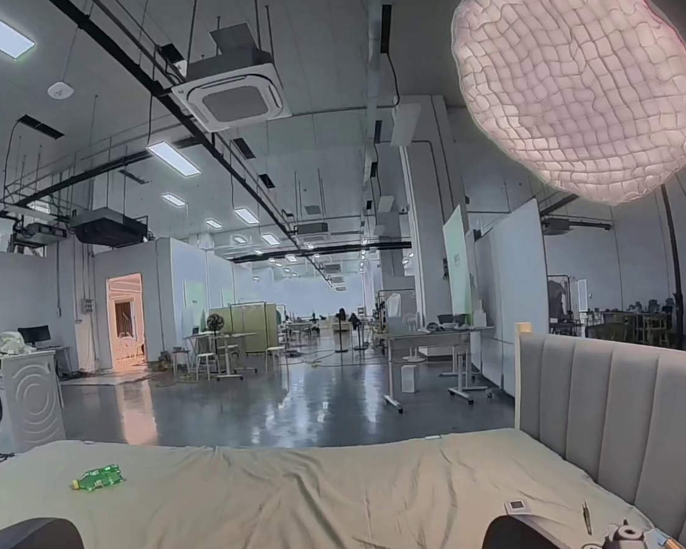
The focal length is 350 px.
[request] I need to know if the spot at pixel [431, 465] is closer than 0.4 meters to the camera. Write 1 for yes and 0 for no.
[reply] 0
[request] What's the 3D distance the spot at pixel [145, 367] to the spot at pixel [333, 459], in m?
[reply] Roughly 7.175 meters.
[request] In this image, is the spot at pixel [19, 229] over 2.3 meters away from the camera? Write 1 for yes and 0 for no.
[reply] 1
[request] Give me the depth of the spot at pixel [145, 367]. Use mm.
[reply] Depth: 6602 millimeters.
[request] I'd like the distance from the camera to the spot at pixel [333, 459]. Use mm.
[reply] Around 991 millimeters.
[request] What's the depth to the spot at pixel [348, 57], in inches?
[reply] Depth: 206.8 inches.
